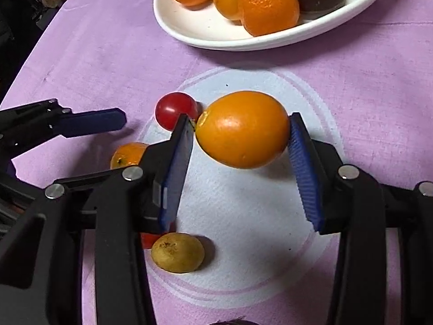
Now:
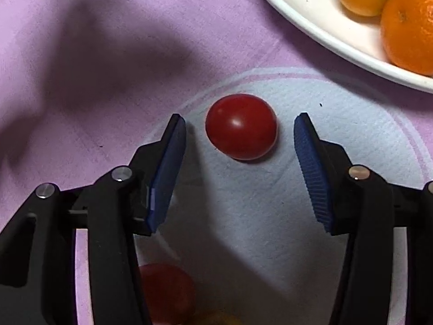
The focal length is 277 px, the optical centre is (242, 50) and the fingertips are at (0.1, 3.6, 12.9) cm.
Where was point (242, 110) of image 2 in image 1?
[171, 101]
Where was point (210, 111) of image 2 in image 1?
[156, 109]
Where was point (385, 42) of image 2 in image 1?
[247, 27]
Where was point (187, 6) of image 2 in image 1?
[145, 61]
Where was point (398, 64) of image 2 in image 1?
[257, 37]
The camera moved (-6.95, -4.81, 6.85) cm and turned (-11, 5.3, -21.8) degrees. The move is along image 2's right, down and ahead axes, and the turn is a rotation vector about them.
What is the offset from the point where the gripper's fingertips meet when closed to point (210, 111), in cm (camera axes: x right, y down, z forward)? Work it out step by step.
Match in image 1: (156, 109)
Lens distortion: small
Corrected for the turn = (156, 109) rotated by (11, -5.3, 21.8) degrees = (122, 16)
Disparity in y = 16 − 111 = -95 px
Pixels from centre = 16 − 50 = -34 px
Depth = (focal length × move down − pixels from centre × move ahead) / disparity = (277 × (-4.81) − (-34) × 6.85) / (-95) = (-1332.37 − (-232.9)) / (-95) = -1099.47 / (-95) = 11.6 cm
Right of the camera = (x − centre x) × depth / focal length = (210 − 242) × 11.6 / 277 = -1.3 cm
Down from the camera = (y − centre y) × depth / focal length = (111 − 50) × 11.6 / 277 = 2.6 cm
Offset = (right, down, depth) − fingertips = (-1.3, 2.6, 11.6) − (0.1, 3.6, 12.9) = (-1.4, -1.0, -1.3) cm
Would closing now pinch that exact spot? maybe
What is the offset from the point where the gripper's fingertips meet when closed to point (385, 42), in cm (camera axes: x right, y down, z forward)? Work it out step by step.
Match in image 1: (247, 27)
Lens distortion: too large to triangulate
Depth ≈ 11.8 cm
Right of the camera ≈ 6.8 cm
Down from the camera ≈ -0.4 cm
Offset = (right, down, depth) − fingertips = (6.8, -0.4, 11.8) − (0.1, 3.6, 12.9) = (6.7, -4.0, -1.1) cm
Would closing now pinch that exact spot? no
